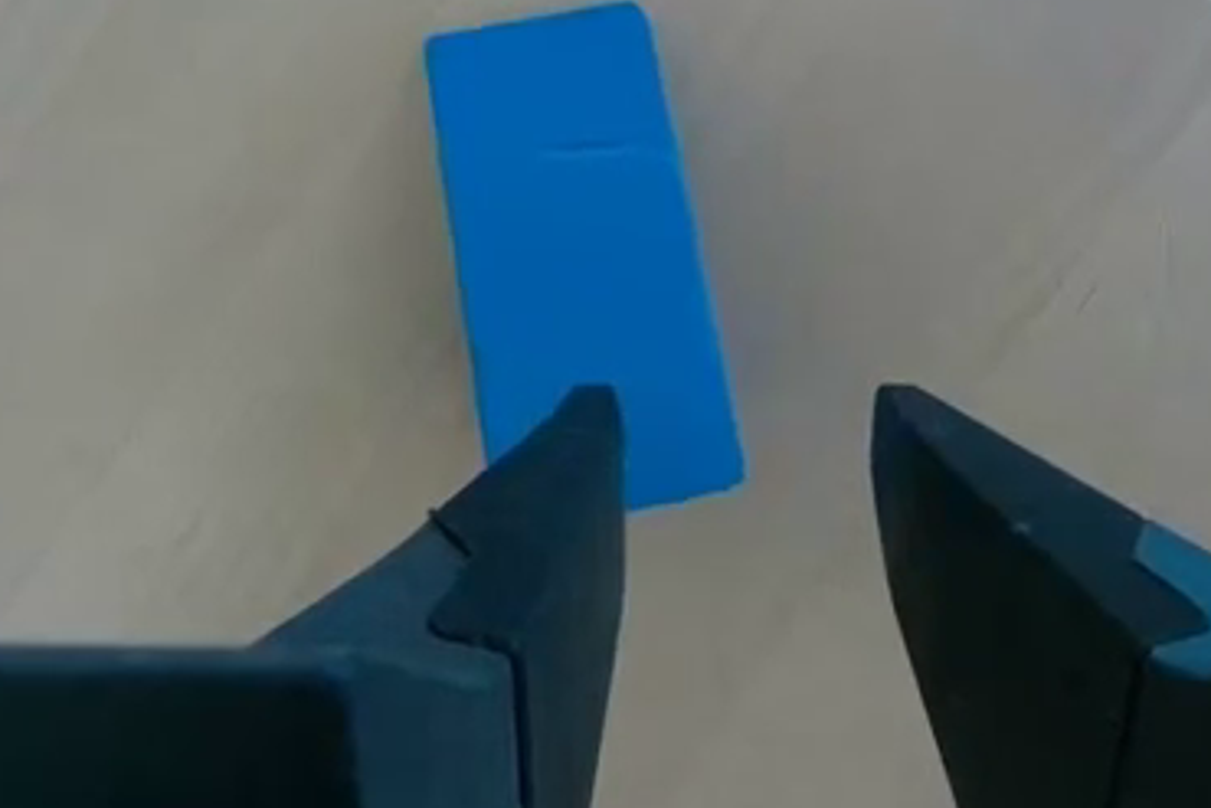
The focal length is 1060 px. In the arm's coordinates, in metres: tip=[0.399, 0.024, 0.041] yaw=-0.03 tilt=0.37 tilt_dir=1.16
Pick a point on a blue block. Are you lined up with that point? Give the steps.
Blue block: pixel (577, 250)
Where the gripper would land: (698, 412)
Error right in the picture: about -0.015 m
Error up in the picture: about 0.020 m
Picture right, in the arm's axes = (cos(yaw), sin(yaw)) = (cos(-0.03), sin(-0.03)) = (1.000, -0.030)
Picture up, in the arm's axes = (-sin(yaw), cos(yaw)) = (0.030, 1.000)
Move = error right * picture right + error up * picture up = -0.015 * (1.000, -0.030) + 0.020 * (0.030, 1.000) = (-0.014, 0.020) m
Goal = tip + move = (0.399, 0.024) + (-0.014, 0.020) = (0.385, 0.044) m
Distance to move = sqrt((-0.014)^2 + 0.020^2) = 0.024 m
Lined up (within 0.02 m)? 0.024 >= 0.02, so no
